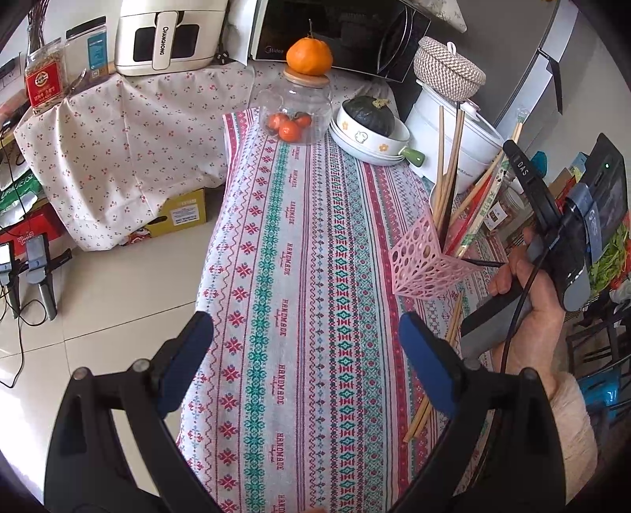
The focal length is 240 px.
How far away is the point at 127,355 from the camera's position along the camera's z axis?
1.316 ft

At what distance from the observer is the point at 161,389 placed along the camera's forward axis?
0.060 meters

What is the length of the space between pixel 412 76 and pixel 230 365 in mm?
830

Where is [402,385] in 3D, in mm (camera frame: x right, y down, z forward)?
(111, 155, 227)

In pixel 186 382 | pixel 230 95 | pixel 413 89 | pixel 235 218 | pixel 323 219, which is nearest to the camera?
pixel 186 382

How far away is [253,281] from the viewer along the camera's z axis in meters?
0.257

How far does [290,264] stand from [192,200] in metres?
0.391

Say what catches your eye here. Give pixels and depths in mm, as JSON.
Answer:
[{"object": "pink holder", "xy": [428, 263], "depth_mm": 232}]

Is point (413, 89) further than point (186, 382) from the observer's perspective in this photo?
Yes

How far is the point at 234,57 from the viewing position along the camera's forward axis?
39.4 cm

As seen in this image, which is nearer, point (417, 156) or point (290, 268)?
point (290, 268)

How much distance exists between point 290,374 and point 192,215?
50.5 centimetres

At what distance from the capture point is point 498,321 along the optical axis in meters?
0.141

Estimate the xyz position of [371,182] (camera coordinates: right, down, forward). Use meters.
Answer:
(0.117, -0.115, 0.405)

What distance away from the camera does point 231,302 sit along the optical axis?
238 mm

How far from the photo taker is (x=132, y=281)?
49.5 centimetres

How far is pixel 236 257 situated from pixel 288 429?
190 millimetres

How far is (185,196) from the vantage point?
20.46 inches
